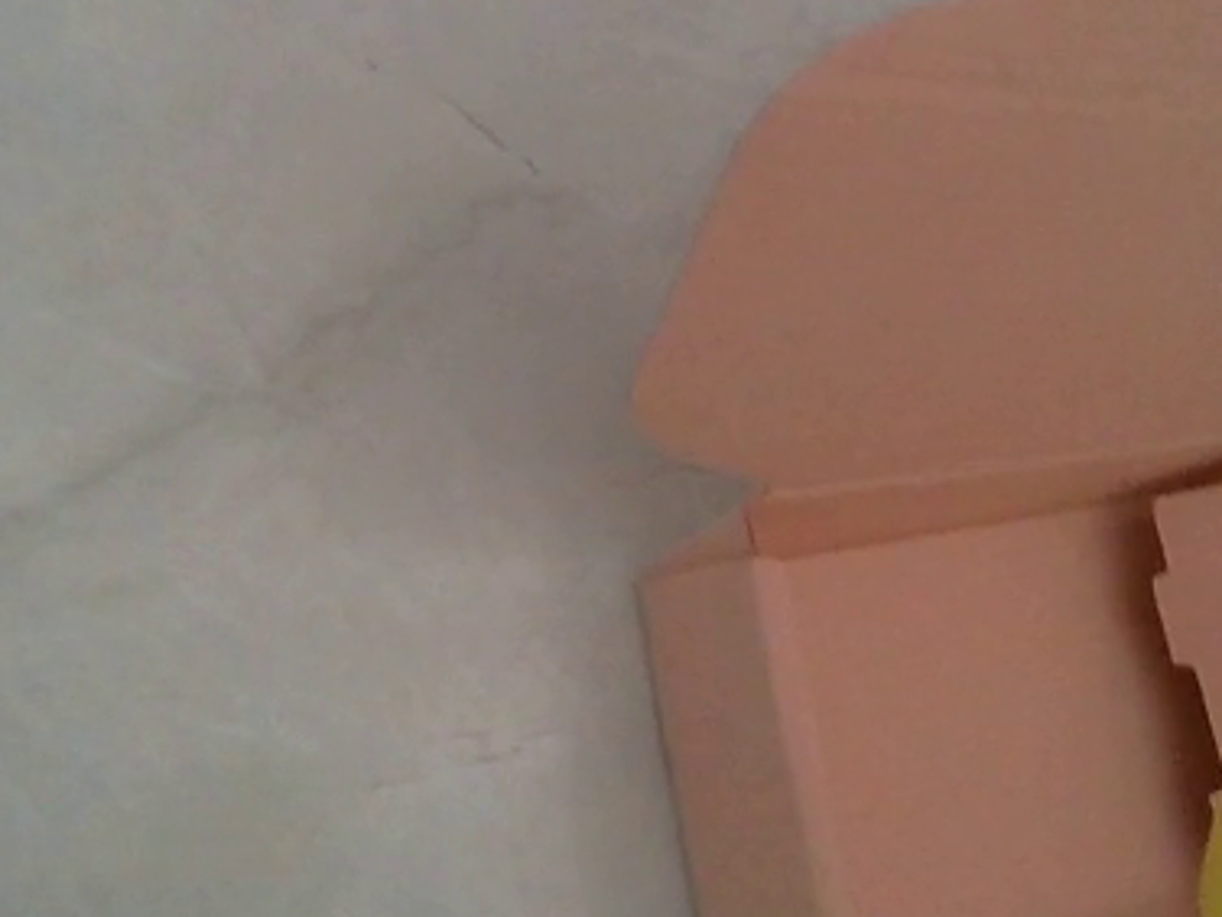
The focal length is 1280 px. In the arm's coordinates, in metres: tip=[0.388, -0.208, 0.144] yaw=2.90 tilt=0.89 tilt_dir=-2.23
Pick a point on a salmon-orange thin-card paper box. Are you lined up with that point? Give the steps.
Salmon-orange thin-card paper box: pixel (1044, 265)
Going straight down, the gripper lands at: (220, 830)
Offset right in the image ~ 0.090 m
Offset up in the image ~ 0.076 m
Image right, in the arm's axes = (cos(yaw), sin(yaw)) = (cos(2.90), sin(2.90)) = (-0.971, 0.239)
Image up, in the arm's axes = (-sin(yaw), cos(yaw)) = (-0.239, -0.971)
Move = offset right * image right + offset up * image up = 0.090 * (-0.971, 0.239) + 0.076 * (-0.239, -0.971) = (-0.106, -0.052) m
Target = tip + move = (0.388, -0.208) + (-0.106, -0.052) = (0.282, -0.260) m
Distance to move = sqrt((-0.106)**2 + (-0.052)**2) = 0.118 m
Lined up (within 0.02 m)? 0.118 >= 0.02, so no
